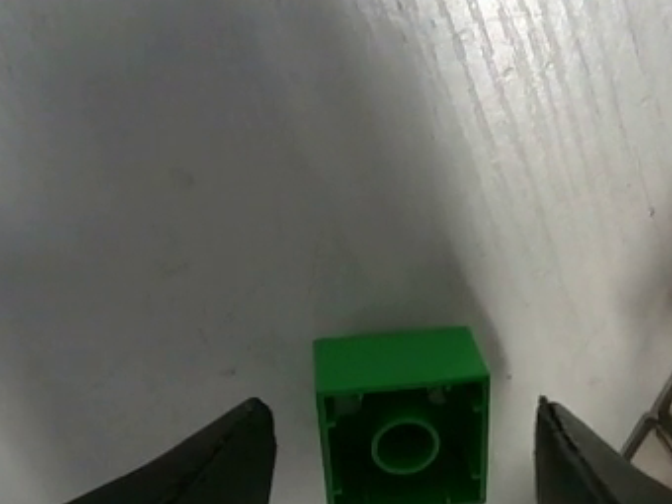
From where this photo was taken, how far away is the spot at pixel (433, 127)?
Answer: Approximately 14.2 centimetres.
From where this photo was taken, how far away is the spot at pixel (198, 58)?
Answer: Approximately 13.6 centimetres.
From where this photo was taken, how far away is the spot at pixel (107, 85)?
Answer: Approximately 13.7 centimetres.
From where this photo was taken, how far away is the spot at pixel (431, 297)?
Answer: Approximately 15.6 centimetres.
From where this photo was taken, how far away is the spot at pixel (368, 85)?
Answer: Approximately 13.9 centimetres.
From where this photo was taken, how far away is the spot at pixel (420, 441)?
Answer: Approximately 14.8 centimetres.
